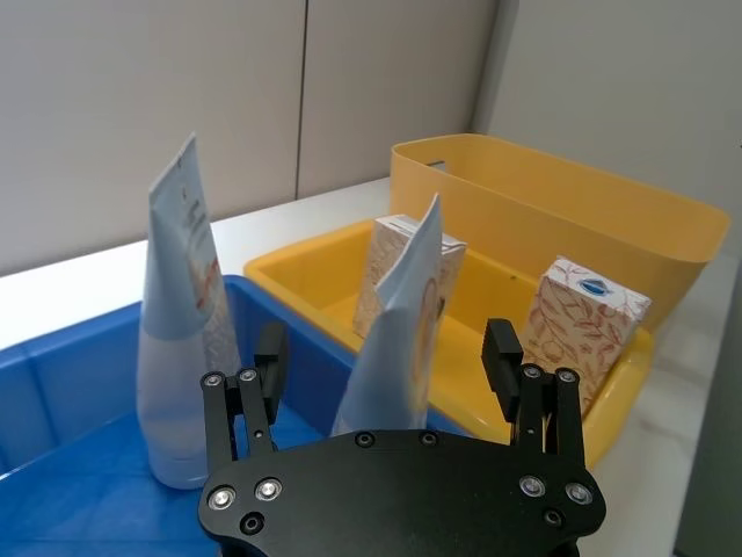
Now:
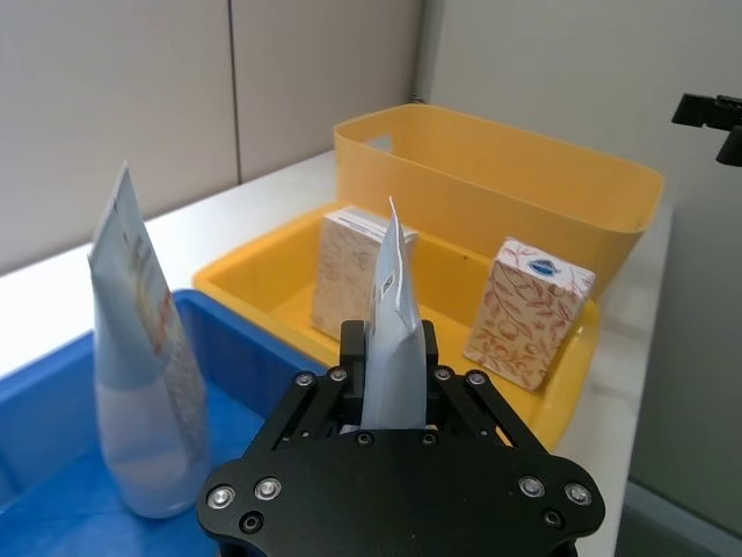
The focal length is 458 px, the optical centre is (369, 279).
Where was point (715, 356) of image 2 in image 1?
out of view
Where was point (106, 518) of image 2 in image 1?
[130, 481]
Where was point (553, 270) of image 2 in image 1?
[605, 291]
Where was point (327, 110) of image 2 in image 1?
[386, 138]
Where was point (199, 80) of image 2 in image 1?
[270, 96]
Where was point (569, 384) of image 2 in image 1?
[616, 406]
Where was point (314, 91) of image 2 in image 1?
[376, 118]
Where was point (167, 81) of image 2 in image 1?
[241, 94]
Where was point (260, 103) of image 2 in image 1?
[323, 124]
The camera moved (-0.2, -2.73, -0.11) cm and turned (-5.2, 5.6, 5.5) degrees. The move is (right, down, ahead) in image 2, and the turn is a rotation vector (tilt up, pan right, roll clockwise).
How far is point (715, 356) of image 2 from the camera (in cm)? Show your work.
In image 1: out of view, so can't triangulate
Estimated depth ≈ 72.8 cm
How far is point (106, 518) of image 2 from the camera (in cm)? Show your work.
In image 1: (130, 481)
Lens distortion: small
Without the rotation = (130, 481) rotated by (5.2, -5.6, -5.5) degrees = (100, 467)
Parallax in y = 467 - 518 = -51 px
Pixels from centre = 467 - 279 = 188 px
Depth = (focal length · move down - pixels from centre · move ahead) / parallax = (458 · (-2.73) - 188 · (-0.11)) / (-51) = (-1250.34 - (-20.68)) / (-51) = -1229.66 / (-51) = 24.1 cm
